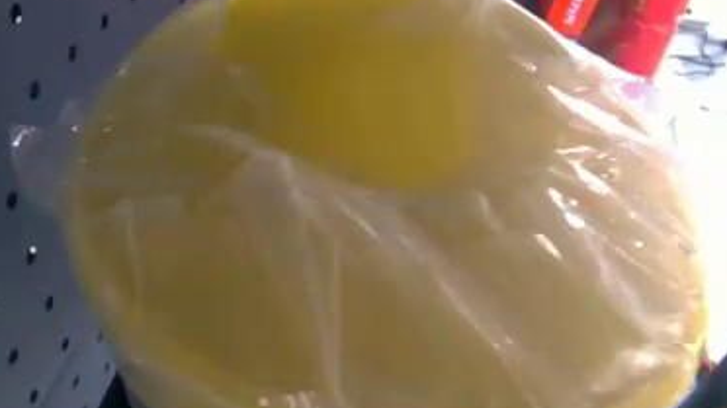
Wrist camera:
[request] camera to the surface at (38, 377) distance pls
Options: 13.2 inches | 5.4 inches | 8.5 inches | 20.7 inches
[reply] 8.5 inches
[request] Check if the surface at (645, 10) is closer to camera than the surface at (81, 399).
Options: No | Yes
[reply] No
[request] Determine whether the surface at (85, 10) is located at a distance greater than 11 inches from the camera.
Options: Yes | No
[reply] No
